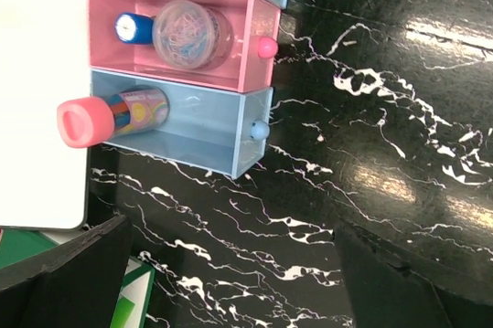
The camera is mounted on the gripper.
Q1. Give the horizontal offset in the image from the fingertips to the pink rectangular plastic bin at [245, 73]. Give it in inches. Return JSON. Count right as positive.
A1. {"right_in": 0.3}

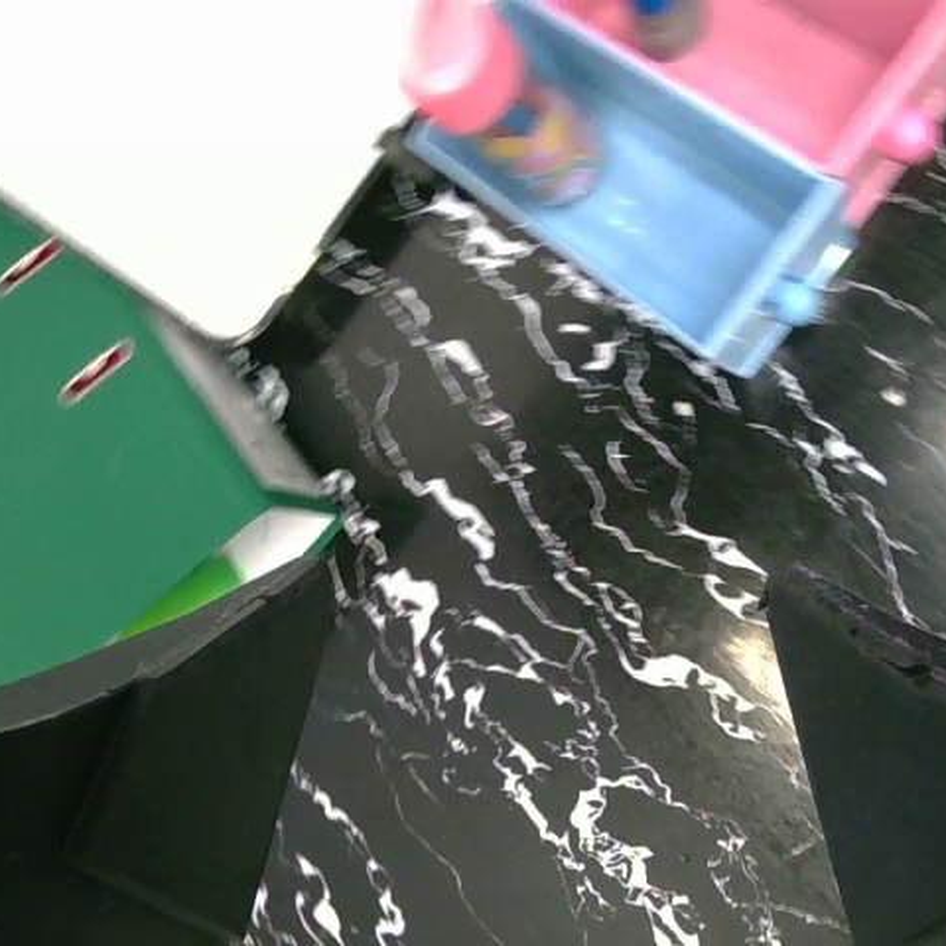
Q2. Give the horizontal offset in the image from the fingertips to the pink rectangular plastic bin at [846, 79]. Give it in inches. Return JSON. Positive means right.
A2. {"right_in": 4.9}

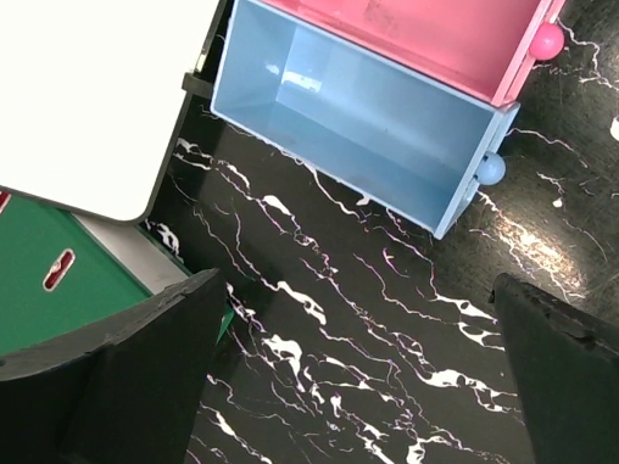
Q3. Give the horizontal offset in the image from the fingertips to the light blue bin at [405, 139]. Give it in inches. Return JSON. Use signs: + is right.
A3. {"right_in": 1.1}

